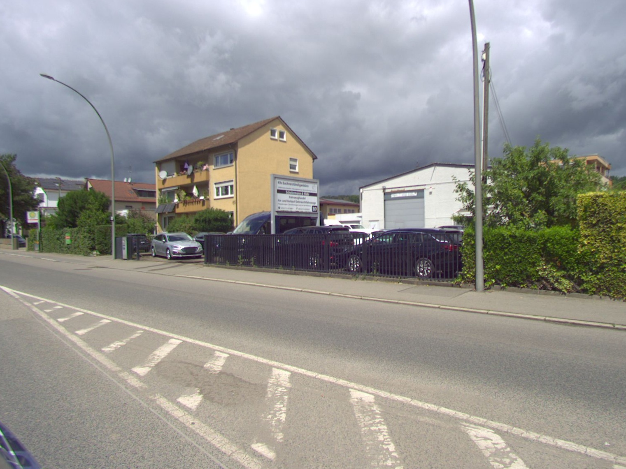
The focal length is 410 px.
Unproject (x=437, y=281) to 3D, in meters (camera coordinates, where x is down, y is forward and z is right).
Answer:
(1.24, 10.97, 3.36)

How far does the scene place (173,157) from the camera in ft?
144

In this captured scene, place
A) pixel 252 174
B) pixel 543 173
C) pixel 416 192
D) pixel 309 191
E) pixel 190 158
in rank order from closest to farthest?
pixel 543 173 < pixel 309 191 < pixel 416 192 < pixel 252 174 < pixel 190 158

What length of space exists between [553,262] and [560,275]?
316 mm

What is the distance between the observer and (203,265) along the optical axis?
19.5 metres

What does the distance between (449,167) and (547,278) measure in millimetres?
24098

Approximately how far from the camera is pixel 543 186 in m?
10.3

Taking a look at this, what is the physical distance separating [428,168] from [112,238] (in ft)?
80.2

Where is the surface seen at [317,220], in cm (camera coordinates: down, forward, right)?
(-58, 1813, 20)

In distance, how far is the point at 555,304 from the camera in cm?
807

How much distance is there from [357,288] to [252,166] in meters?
28.3

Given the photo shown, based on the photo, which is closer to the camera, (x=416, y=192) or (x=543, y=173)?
(x=543, y=173)

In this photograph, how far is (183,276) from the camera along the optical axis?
15466 mm

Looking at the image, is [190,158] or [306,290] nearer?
[306,290]

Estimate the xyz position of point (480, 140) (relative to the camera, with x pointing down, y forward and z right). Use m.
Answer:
(-2.23, 9.91, 4.11)

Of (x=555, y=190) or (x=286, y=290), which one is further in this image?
(x=286, y=290)

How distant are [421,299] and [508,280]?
2240 mm

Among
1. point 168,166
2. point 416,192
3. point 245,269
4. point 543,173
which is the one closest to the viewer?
point 543,173

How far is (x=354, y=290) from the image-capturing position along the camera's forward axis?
10761mm

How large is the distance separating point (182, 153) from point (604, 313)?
139ft

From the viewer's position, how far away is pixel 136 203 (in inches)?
2711

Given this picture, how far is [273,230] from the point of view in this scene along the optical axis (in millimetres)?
16137

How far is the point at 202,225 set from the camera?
34.8 metres
